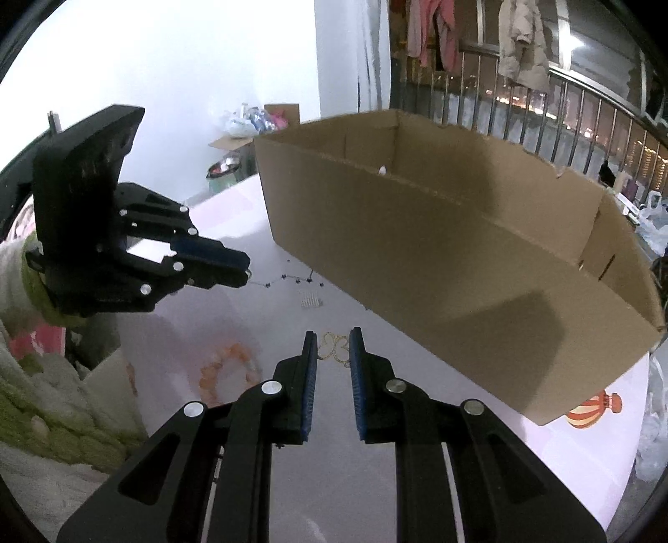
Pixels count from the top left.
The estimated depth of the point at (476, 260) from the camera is 10.2 cm.
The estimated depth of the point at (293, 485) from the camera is 11.0 cm.
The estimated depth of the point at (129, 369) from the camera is 16.3 cm.
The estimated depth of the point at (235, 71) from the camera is 109.2 cm.
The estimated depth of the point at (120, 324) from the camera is 19.9 cm.
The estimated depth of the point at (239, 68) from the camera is 109.0 cm.
